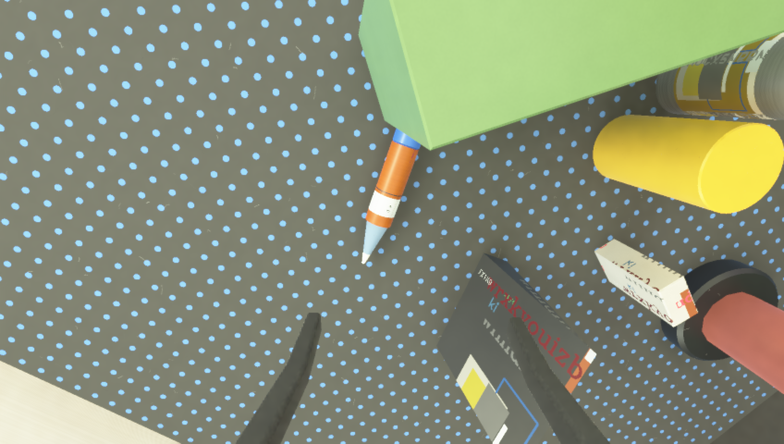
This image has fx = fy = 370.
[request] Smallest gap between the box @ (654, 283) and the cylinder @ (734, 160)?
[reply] 0.049 m
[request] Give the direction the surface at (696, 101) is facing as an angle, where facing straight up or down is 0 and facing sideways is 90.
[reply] 90°
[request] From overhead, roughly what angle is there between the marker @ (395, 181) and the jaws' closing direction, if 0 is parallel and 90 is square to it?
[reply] 72°
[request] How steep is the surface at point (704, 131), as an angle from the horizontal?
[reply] 90°
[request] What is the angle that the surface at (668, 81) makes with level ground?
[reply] 90°
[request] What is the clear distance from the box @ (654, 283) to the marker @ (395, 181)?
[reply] 0.165 m
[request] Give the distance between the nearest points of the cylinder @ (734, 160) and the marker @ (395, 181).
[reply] 0.127 m
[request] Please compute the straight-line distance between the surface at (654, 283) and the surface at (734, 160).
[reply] 0.089 m
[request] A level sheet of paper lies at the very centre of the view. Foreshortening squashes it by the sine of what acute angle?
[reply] 70°
